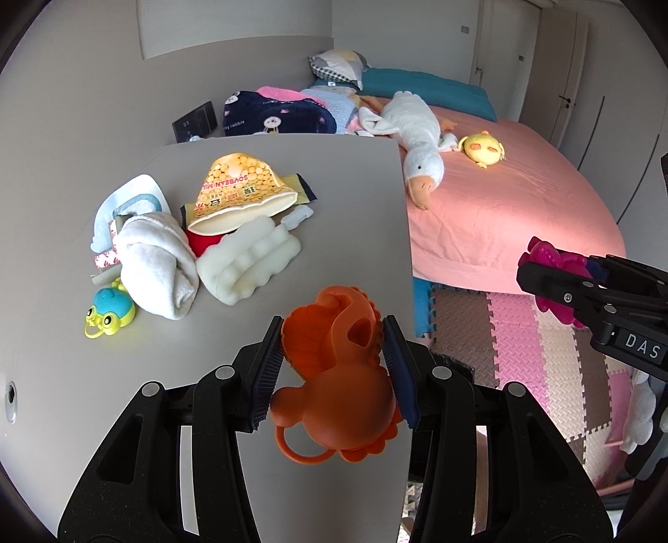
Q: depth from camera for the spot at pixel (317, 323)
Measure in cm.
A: The estimated depth of the spot at pixel (317, 323) from the camera is 10.6 centimeters.
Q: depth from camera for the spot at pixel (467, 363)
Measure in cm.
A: The estimated depth of the spot at pixel (467, 363) from the camera is 85.3 centimeters.
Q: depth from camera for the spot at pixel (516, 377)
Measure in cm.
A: The estimated depth of the spot at pixel (516, 377) from the camera is 78.6 centimeters.
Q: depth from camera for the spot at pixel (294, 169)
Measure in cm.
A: The estimated depth of the spot at pixel (294, 169) from the camera is 32.1 centimeters.
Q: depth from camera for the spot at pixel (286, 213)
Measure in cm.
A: The estimated depth of the spot at pixel (286, 213) from the camera is 24.1 centimeters.
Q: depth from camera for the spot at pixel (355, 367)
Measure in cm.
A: The estimated depth of the spot at pixel (355, 367) from the camera is 8.8 centimeters.
